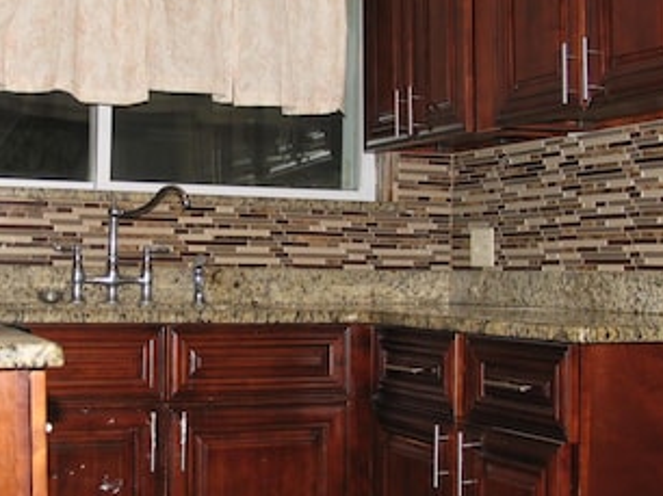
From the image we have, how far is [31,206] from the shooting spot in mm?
3214

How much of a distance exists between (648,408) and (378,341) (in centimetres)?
87

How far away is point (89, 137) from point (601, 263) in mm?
1544

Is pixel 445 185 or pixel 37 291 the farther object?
pixel 445 185

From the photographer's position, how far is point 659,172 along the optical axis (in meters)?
2.88

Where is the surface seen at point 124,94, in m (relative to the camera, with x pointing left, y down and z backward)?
(0.61, -0.46, -3.25)

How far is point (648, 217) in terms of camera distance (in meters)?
2.91

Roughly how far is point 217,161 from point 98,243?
50cm

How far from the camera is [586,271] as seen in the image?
3.12 m

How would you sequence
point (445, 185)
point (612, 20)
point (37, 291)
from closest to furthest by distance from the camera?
point (612, 20), point (37, 291), point (445, 185)

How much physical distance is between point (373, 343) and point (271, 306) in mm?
482

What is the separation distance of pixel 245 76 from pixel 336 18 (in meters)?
0.36

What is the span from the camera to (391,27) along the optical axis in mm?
3468

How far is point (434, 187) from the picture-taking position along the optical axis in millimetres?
3763

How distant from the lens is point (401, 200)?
3706 mm

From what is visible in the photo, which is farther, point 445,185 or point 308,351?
point 445,185

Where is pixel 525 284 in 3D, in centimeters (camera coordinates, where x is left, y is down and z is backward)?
(-57, 11, -338)

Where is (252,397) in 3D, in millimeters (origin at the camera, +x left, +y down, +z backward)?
(208, 392, -2892)

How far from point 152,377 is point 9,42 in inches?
42.9

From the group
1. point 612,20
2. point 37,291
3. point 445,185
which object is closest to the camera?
point 612,20

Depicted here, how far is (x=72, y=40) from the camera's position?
3211mm

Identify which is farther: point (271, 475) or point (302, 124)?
point (302, 124)

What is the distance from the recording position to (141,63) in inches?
129
